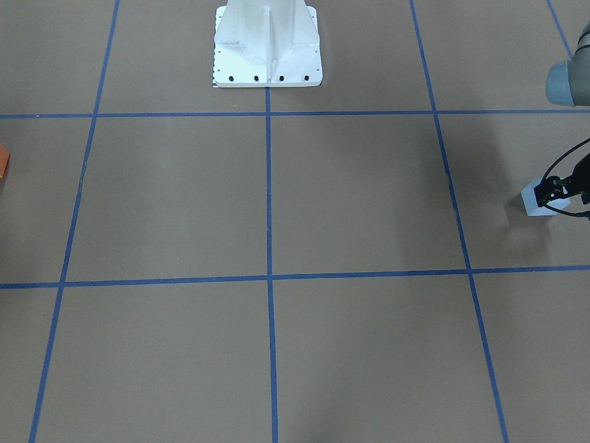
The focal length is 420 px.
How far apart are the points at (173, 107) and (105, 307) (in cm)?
48.1
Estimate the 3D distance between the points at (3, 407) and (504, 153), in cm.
111.7
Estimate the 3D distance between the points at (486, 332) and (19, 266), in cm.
90.4
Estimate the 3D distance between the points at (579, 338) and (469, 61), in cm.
71.2
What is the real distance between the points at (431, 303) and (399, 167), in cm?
31.5
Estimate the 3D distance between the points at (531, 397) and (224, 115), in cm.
85.0
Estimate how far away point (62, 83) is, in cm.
100.6
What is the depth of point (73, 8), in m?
1.110
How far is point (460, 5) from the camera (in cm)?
118.3
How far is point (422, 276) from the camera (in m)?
0.851
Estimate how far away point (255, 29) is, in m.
0.962
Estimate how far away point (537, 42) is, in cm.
113.7
